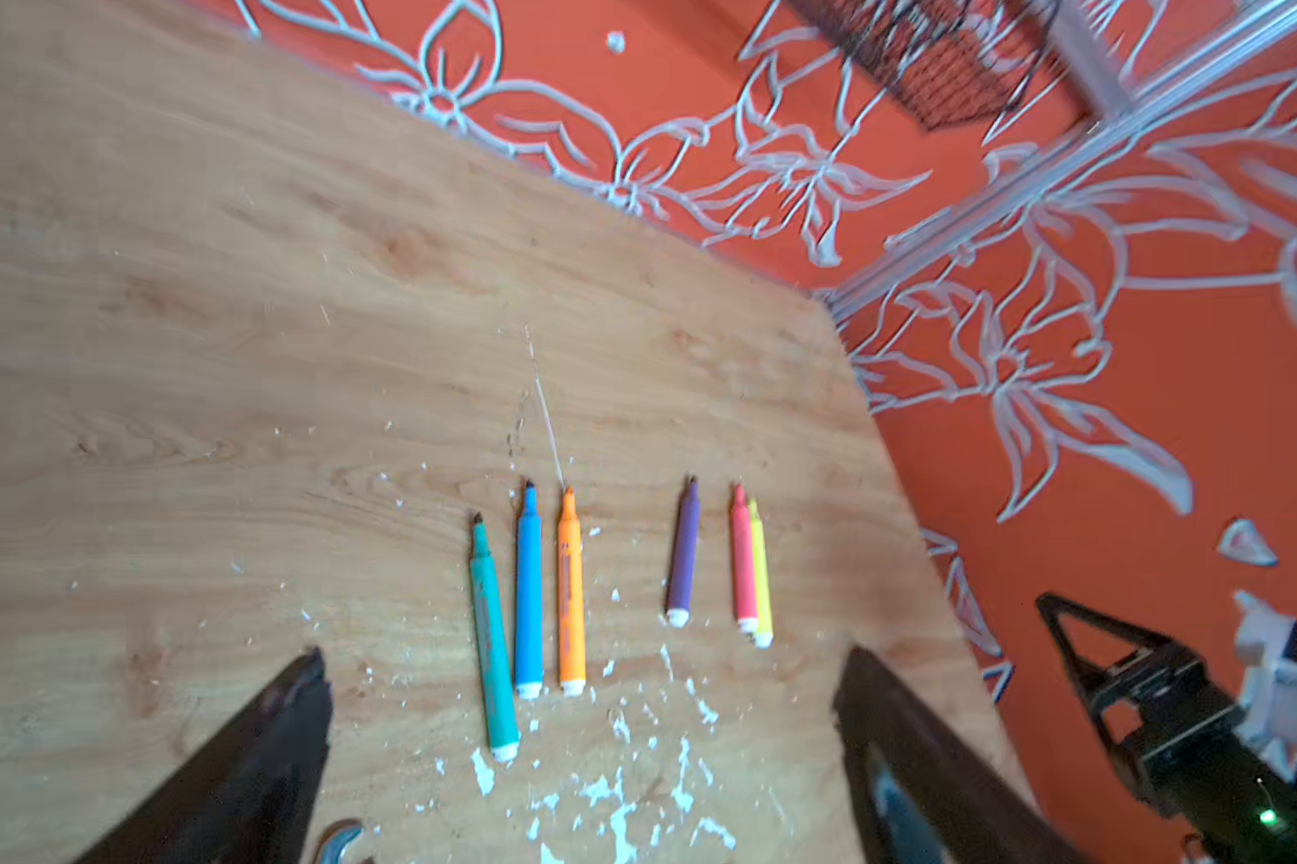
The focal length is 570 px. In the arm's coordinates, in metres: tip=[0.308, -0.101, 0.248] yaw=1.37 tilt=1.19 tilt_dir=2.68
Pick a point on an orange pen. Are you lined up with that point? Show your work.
Orange pen: at (574, 657)
Spot straight below the gripper: (272, 771)
Offset right in the image ≈ 0.156 m
Offset up in the image ≈ 0.058 m
Image right, in the arm's axes = (cos(yaw), sin(yaw)) = (cos(1.37), sin(1.37)) = (0.199, 0.980)
Image up, in the arm's axes = (-sin(yaw), cos(yaw)) = (-0.980, 0.199)
Move = offset right · image right + offset up · image up = 0.156 · (0.199, 0.980) + 0.058 · (-0.980, 0.199) = (-0.026, 0.164) m
Target = tip + move = (0.308, -0.101) + (-0.026, 0.164) = (0.282, 0.063) m
Length of the move = √((-0.026)² + 0.164²) = 0.166 m
Lined up (within 0.02 m)? 0.166 ≥ 0.02, so no
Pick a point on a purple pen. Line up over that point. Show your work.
Purple pen: at (682, 579)
Spot straight below the gripper: (272, 771)
Offset right in the image ≈ 0.255 m
Offset up in the image ≈ 0.119 m
Image right, in the arm's axes = (cos(yaw), sin(yaw)) = (cos(1.37), sin(1.37)) = (0.199, 0.980)
Image up, in the arm's axes = (-sin(yaw), cos(yaw)) = (-0.980, 0.199)
Move = offset right · image right + offset up · image up = 0.255 · (0.199, 0.980) + 0.119 · (-0.980, 0.199) = (-0.066, 0.274) m
Target = tip + move = (0.308, -0.101) + (-0.066, 0.274) = (0.242, 0.173) m
Length of the move = √((-0.066)² + 0.274²) = 0.282 m
Lined up before moving (within 0.02 m)? 0.282 ≥ 0.02, so no
